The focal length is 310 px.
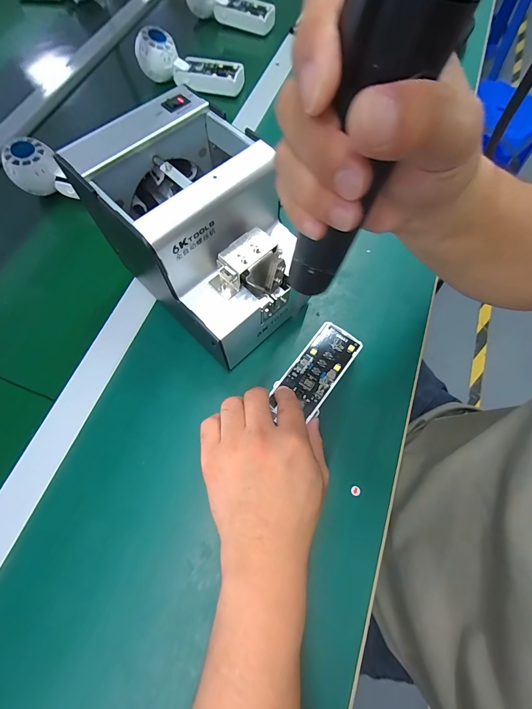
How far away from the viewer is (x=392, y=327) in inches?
13.72

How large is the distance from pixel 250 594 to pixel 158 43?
69.0cm

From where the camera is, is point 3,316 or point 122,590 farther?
point 3,316

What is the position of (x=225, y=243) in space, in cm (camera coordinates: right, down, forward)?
(-3.6, -10.0, 27.8)

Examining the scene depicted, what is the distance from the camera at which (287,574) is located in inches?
7.47

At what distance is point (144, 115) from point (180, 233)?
11.7 cm

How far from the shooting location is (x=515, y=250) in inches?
8.61

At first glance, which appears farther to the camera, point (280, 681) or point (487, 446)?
point (487, 446)

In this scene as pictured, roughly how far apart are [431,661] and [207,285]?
0.340m

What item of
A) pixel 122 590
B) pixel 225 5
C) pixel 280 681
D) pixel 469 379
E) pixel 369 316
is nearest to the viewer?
pixel 280 681

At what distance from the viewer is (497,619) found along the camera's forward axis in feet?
0.662

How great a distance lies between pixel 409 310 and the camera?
35.1cm

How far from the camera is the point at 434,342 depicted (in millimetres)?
1074

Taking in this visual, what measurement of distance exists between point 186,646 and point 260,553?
0.418 ft

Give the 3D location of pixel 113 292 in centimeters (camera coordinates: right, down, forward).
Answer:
(-21.4, -8.6, 43.2)

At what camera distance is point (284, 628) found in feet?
0.590

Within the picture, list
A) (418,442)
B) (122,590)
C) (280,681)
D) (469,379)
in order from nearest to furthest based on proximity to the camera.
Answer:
(280,681), (122,590), (418,442), (469,379)

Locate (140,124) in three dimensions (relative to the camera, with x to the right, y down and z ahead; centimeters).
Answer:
(-10.0, -18.4, 24.6)

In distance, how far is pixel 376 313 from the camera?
35.3cm

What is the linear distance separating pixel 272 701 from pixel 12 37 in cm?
115.7

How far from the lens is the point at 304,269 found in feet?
0.643

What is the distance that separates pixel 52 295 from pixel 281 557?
1.328 ft
